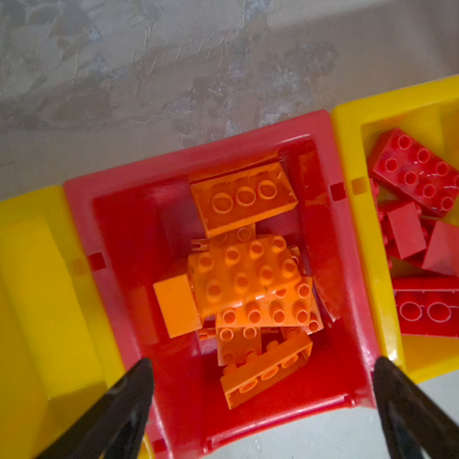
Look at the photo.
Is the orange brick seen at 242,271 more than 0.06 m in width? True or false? false
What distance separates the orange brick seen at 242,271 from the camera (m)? 0.156 m
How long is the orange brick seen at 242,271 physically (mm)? 62 mm
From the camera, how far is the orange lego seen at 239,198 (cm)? 16.5 cm
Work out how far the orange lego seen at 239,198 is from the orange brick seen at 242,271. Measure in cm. 4.3 cm
